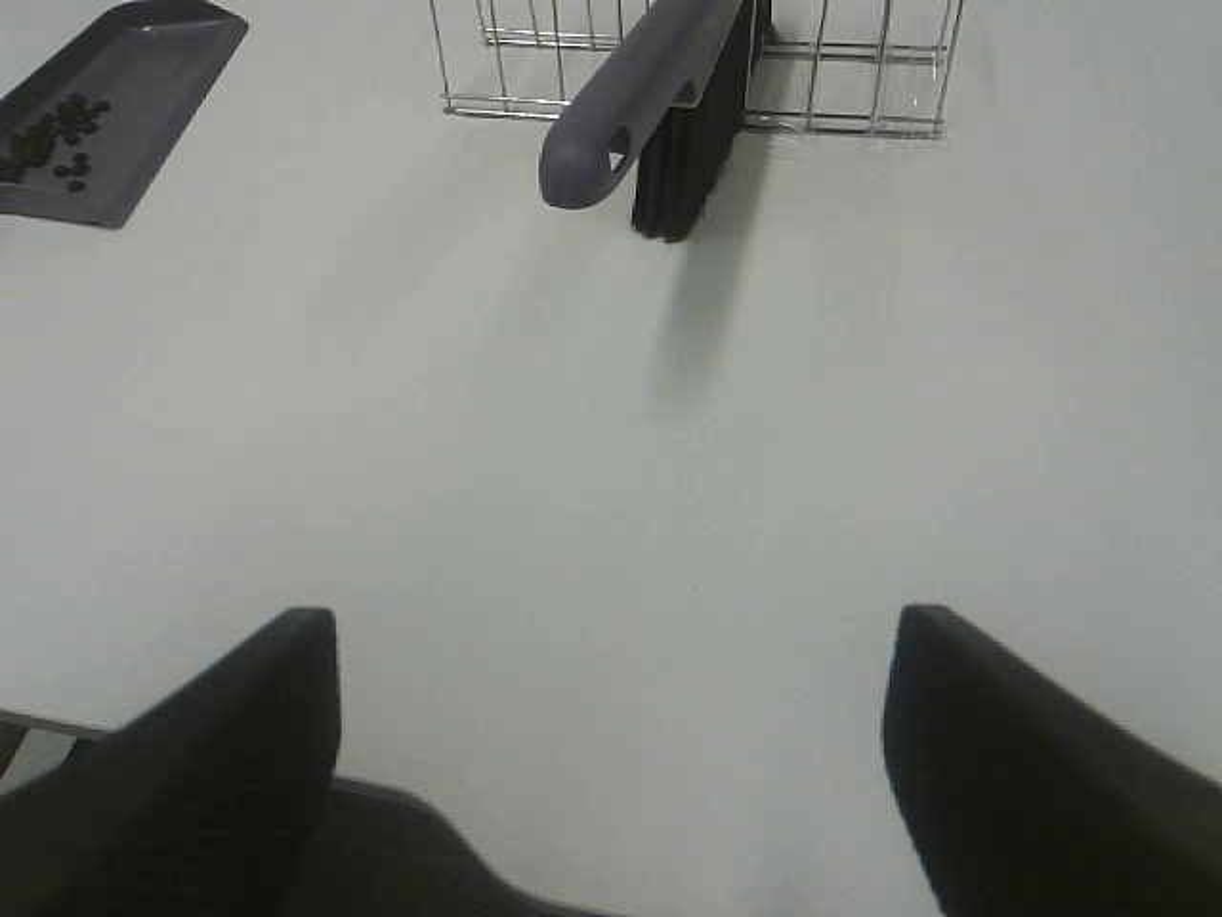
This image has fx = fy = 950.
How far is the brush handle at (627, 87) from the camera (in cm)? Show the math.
Actual size ≈ 2.9 cm
Opposite edges: (602, 66), (661, 115)
Apparent size = √((661 - 602)² + (115 - 66)²) = 77 px
Distance = focal length × actual size / apparent size = 950 × 2.9 / 77 = 35.8 cm
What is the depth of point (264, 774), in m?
0.10
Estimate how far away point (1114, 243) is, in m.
0.48
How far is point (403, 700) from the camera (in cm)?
35.6
